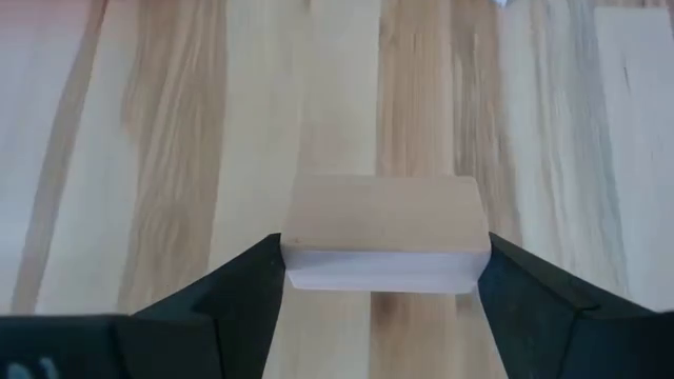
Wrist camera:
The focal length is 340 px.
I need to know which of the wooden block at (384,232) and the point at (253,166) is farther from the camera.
the point at (253,166)

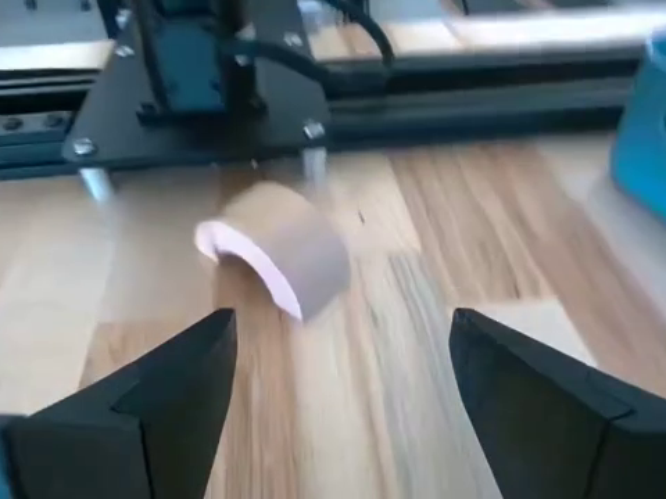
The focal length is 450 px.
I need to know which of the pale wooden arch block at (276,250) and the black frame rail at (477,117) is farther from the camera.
the black frame rail

